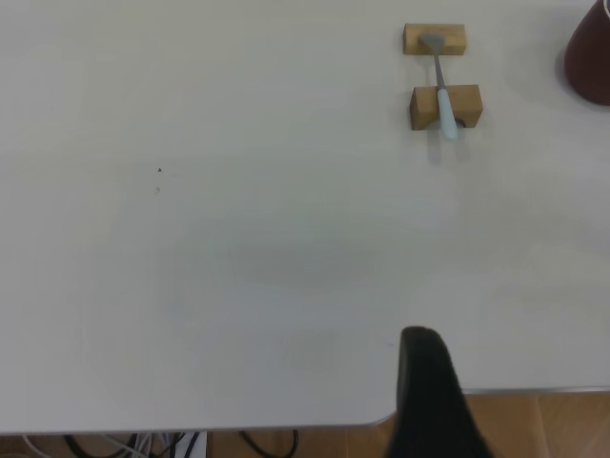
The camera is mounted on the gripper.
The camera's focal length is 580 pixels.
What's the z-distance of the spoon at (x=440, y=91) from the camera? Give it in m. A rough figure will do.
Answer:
Close to 0.54 m.
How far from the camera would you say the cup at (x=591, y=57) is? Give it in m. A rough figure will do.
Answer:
Looks like 0.54 m.
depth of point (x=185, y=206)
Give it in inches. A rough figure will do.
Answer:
It's roughly 21 in from the lens.
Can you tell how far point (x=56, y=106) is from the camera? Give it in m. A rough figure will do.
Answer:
Roughly 0.58 m from the viewpoint.
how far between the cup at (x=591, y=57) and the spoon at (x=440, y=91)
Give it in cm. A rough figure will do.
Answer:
My estimate is 14 cm.
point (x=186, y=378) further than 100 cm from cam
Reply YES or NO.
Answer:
NO
